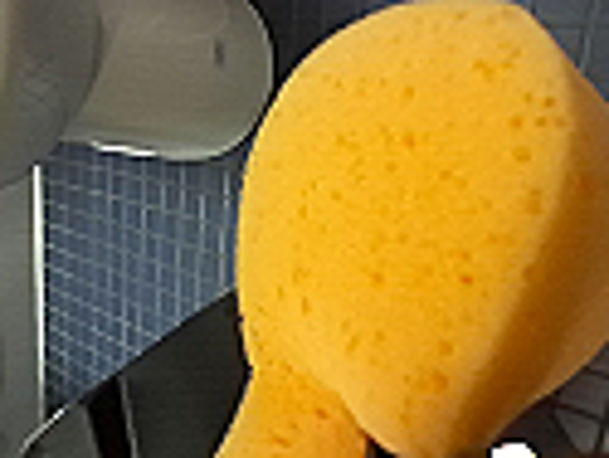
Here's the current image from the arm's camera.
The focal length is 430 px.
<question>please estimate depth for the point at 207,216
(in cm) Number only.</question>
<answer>73.6</answer>
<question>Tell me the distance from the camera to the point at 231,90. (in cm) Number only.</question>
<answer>58.4</answer>
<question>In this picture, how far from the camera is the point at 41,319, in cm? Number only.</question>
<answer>112.7</answer>
